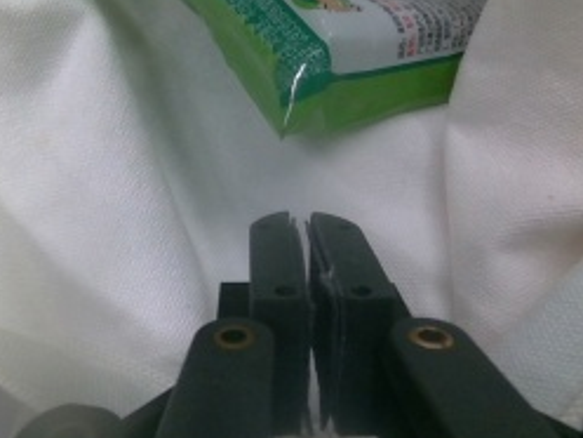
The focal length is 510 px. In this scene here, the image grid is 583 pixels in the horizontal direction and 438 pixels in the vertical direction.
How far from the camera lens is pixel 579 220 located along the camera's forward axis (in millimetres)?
111

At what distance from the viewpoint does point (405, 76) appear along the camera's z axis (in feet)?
0.465

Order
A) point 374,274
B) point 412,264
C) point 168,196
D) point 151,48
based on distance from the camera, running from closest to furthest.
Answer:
point 374,274 → point 168,196 → point 412,264 → point 151,48

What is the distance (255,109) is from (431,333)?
0.338 feet

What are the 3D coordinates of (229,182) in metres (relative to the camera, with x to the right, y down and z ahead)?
(-0.019, -0.011, 0.151)

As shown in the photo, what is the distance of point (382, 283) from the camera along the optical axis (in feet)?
0.257

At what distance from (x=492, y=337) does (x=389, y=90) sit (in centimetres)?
7.2

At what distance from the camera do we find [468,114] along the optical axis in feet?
0.432

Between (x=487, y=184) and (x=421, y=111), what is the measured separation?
37 mm

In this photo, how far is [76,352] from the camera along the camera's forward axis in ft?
0.327

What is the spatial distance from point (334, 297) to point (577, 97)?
7.6 centimetres

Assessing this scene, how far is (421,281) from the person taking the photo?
0.127m

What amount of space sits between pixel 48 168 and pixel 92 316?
0.105 ft

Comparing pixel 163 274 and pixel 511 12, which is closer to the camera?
pixel 163 274

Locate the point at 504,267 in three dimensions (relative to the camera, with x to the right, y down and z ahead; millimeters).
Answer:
(43, 10, 108)

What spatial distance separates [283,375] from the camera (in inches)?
2.95

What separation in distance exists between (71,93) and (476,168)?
99 mm

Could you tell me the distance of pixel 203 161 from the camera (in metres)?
0.154

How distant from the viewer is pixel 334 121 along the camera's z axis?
136 millimetres

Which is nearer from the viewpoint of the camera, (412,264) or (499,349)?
(499,349)

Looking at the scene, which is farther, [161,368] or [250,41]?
[250,41]

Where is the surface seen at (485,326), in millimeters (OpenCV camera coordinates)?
(37, 21, 102)

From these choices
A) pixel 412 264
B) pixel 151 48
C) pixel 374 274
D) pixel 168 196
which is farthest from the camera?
pixel 151 48
